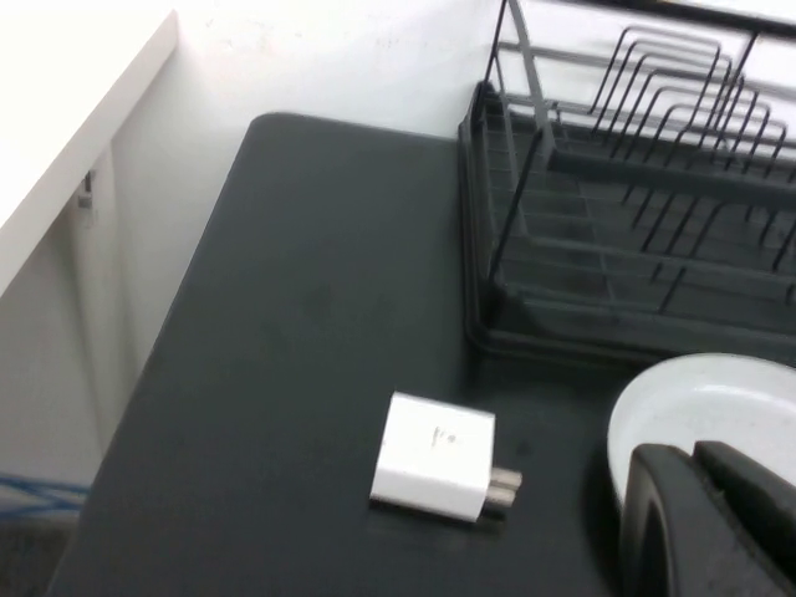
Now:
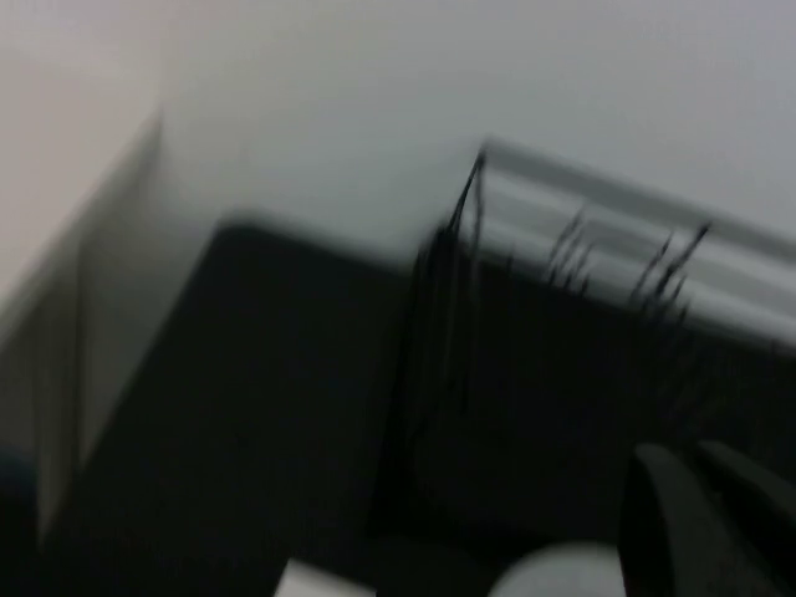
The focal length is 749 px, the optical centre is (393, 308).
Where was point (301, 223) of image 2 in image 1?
[332, 109]
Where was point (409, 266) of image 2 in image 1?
[451, 136]
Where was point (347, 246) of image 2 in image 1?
[384, 126]
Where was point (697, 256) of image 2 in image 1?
[754, 63]
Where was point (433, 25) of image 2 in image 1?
out of view
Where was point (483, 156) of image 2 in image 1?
out of view
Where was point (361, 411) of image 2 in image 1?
[430, 250]
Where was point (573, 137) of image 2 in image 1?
out of view
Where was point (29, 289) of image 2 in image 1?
[69, 167]
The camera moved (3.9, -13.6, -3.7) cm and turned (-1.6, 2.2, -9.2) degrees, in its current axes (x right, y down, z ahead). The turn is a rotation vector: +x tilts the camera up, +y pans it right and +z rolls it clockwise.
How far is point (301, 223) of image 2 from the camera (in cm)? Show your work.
Match in image 1: (332, 109)
Lens distortion: small
Without the rotation = (332, 109) rotated by (1.6, -2.2, 9.2) degrees = (337, 76)
Parallax in y = 76 - 223 = -147 px
Pixels from centre = 76 - 308 = -232 px
Depth = (focal length * move down - pixels from centre * move ahead) / parallax = (749 * (-13.6) - (-232) * (-3.7)) / (-147) = (-10186.4 - 858.4) / (-147) = -11044.8 / (-147) = 75.1 cm
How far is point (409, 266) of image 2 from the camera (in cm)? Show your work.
Match in image 1: (451, 136)
Lens distortion: small
Without the rotation = (451, 136) rotated by (1.6, -2.2, 9.2) degrees = (451, 124)
Parallax in y = 124 - 266 = -142 px
Pixels from centre = 124 - 308 = -184 px
Depth = (focal length * move down - pixels from centre * move ahead) / parallax = (749 * (-13.6) - (-184) * (-3.7)) / (-142) = (-10186.4 - 680.8) / (-142) = -10867.2 / (-142) = 76.5 cm
